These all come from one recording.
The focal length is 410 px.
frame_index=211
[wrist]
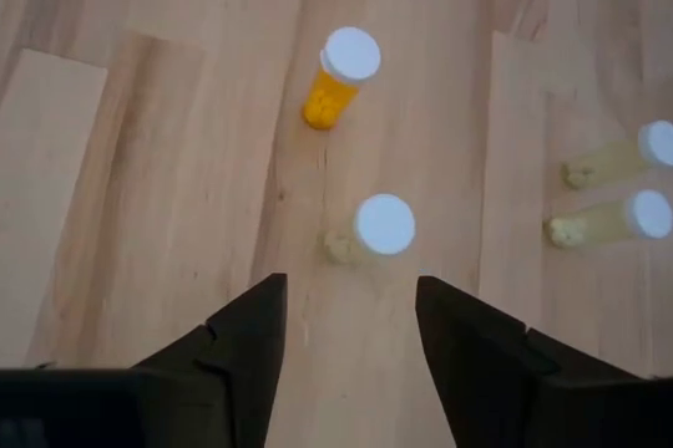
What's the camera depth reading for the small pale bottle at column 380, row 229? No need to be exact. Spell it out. one hundred seventy millimetres
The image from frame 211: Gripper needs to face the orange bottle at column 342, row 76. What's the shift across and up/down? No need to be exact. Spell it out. left by two millimetres, up by fifty-eight millimetres
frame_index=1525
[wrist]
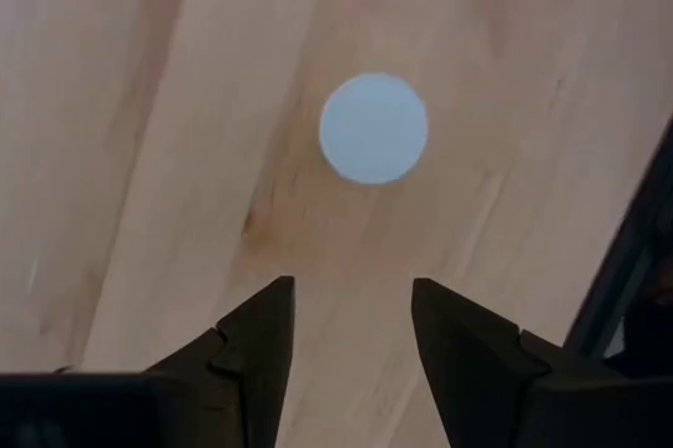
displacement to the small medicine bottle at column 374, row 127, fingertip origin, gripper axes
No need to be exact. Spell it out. right by two millimetres, up by forty-five millimetres, forward by three millimetres
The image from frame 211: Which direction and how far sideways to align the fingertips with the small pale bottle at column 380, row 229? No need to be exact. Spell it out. right by fourteen millimetres
